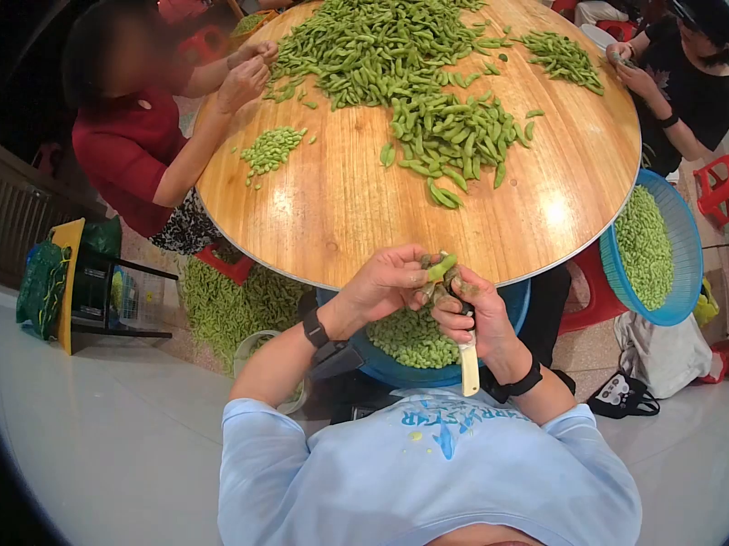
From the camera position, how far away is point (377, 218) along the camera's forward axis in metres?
0.411

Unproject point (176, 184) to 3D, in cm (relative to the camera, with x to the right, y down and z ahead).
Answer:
(-41.5, -18.4, 48.6)

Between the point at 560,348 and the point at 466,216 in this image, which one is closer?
the point at 466,216

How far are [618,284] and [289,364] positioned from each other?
670mm

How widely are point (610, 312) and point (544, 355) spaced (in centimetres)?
32.5

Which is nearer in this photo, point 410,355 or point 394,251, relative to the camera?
point 394,251

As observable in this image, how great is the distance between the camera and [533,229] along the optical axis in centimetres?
35.5

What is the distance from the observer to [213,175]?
509 millimetres

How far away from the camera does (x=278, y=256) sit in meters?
0.436

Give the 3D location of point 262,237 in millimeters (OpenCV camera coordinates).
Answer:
(-174, -58, 449)

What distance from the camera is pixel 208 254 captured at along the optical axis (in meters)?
1.324

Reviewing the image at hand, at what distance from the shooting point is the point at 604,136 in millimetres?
345

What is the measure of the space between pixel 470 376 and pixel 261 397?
27.5cm

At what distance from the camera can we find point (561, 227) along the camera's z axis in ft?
1.131

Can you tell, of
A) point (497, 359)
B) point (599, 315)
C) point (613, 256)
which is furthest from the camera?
point (599, 315)

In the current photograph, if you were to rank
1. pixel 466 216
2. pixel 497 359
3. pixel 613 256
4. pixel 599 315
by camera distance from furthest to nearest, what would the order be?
pixel 599 315, pixel 613 256, pixel 466 216, pixel 497 359

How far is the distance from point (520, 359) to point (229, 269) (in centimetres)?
134.5

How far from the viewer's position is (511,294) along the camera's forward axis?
0.483 metres

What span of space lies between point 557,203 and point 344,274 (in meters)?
0.351

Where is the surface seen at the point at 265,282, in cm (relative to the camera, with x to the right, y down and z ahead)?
(-42.1, 4.3, 113.5)

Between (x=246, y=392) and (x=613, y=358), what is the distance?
54.69 inches

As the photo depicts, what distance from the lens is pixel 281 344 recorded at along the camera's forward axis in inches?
13.44

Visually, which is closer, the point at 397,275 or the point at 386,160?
the point at 397,275
